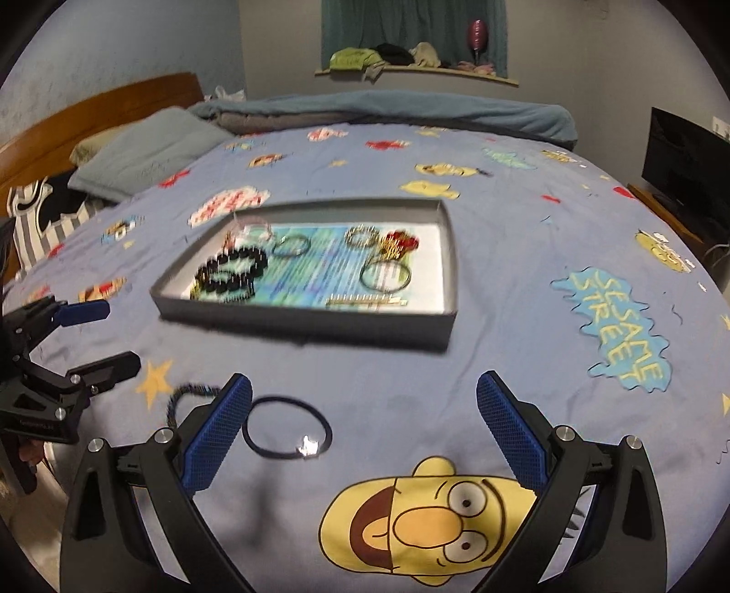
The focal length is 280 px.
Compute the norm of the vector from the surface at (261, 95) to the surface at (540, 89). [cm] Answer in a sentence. The straight-line distance between the surface at (261, 95) and the surface at (540, 89) is 233.5 centimetres.
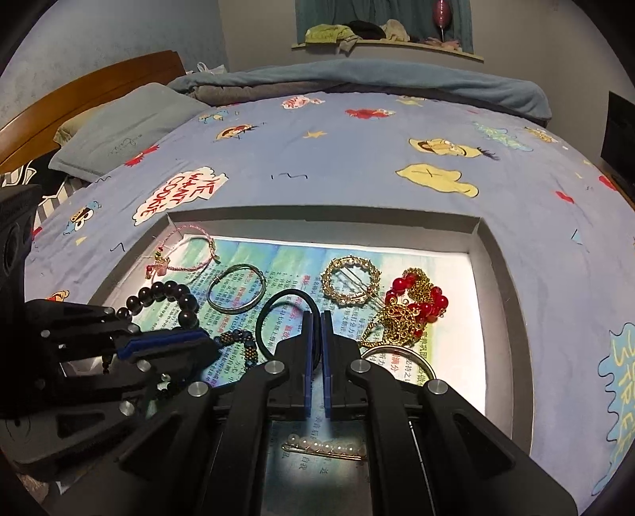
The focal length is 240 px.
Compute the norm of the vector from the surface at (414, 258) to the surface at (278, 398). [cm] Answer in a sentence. The straight-line distance between the surface at (414, 258) and the surface at (278, 398) is 13.6 centimetres.
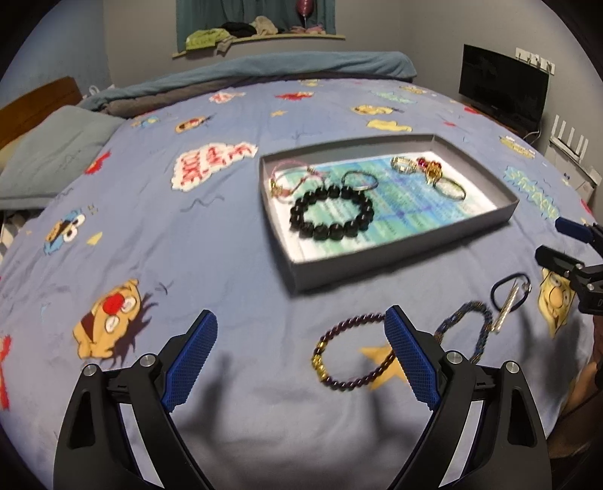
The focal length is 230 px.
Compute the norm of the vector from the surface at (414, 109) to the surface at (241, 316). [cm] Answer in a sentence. The straight-line distance between the surface at (414, 109) and the surface at (241, 316) is 70.5 centimetres.
